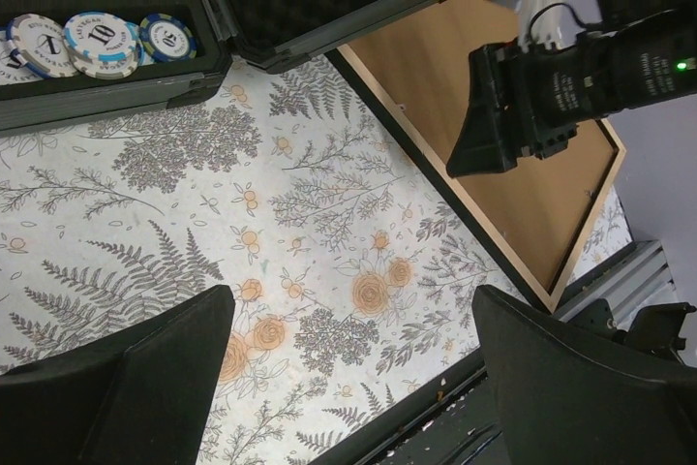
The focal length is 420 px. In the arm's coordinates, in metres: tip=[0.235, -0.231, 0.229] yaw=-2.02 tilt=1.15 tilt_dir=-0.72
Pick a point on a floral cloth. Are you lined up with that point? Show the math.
Floral cloth: at (255, 191)
Where the gripper would land if it went straight down: (219, 307)
Gap right in the image ≈ 0.023 m
Gap up in the image ≈ 0.100 m
Image right, in the arm's axes = (cos(yaw), sin(yaw)) = (cos(-2.02), sin(-2.02)) = (-0.434, -0.901)
Image up, in the arm's axes = (-sin(yaw), cos(yaw)) = (0.901, -0.434)
Move = gap right × image right + gap up × image up = 0.023 × (-0.434, -0.901) + 0.100 × (0.901, -0.434) = (0.080, -0.064) m
New position = tip + move = (0.235, -0.231) + (0.080, -0.064) = (0.315, -0.295) m
Distance to move = √(0.080² + (-0.064)²) = 0.102 m
Lined up (within 0.02 m)? 0.102 ≥ 0.02, so no
